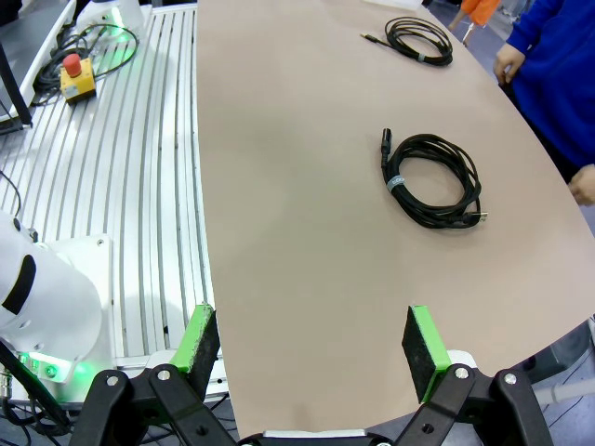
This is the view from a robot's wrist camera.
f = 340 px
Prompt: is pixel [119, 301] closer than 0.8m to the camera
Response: yep

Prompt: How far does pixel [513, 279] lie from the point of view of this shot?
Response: ~0.351m

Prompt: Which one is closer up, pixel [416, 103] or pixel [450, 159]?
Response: pixel [450, 159]

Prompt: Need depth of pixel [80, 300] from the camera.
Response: ~0.353m

